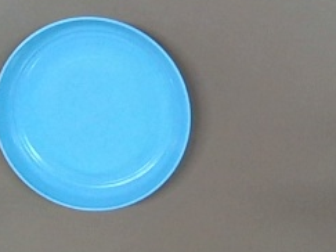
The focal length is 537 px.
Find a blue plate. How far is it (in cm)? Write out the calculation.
Position in the image: (90, 112)
Edges: (21, 43), (162, 184)
Apparent span = √((162 − 21)² + (184 − 43)²) = 199 px
Physical span ≈ 20.2 cm
Distance from the camera = focal length × physical span / apparent span = 537 × 20.2 / 199 = 54.5 cm
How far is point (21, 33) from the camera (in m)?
0.544
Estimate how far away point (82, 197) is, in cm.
56.8
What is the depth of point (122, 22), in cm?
52.0
